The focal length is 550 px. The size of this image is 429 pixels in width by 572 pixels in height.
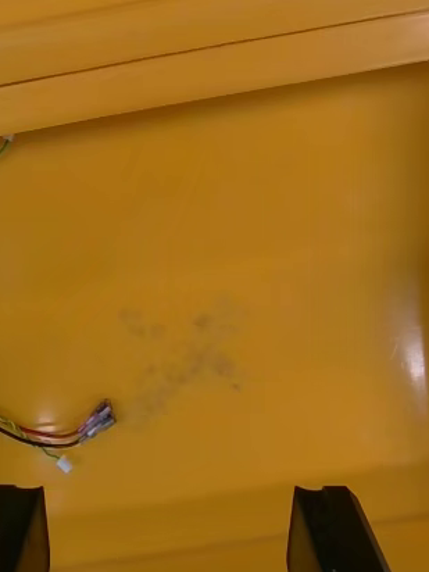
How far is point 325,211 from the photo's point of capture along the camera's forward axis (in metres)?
0.260

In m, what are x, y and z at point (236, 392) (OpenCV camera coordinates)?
(0.011, 0.056, 0.298)

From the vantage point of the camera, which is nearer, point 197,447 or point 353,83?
point 353,83

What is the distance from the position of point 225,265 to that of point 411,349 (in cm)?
11.1

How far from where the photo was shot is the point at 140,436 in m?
0.304

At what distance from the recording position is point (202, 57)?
0.164 meters

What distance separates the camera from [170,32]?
0.160 metres

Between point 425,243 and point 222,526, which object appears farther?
point 222,526

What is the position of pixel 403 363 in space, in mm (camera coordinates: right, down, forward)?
(99, 40, 302)

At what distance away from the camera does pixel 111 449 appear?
30.5 cm

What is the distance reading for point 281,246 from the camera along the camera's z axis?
0.869 ft

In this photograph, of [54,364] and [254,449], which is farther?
[254,449]

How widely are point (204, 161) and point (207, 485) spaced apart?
18.7 centimetres

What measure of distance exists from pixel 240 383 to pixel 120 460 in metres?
0.081

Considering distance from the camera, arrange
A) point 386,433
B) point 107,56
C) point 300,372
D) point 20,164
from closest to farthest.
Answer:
point 107,56 < point 20,164 < point 300,372 < point 386,433

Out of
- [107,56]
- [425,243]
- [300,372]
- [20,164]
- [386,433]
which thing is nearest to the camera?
[107,56]

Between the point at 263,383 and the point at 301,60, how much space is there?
178mm

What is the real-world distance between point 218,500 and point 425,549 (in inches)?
4.76

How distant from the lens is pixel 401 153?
252mm

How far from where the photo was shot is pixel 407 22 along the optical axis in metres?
0.167

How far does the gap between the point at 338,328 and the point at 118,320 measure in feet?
0.365

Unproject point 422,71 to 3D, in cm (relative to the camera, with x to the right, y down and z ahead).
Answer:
(9.0, -9.3, 23.6)

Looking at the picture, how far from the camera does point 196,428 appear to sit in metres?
0.305
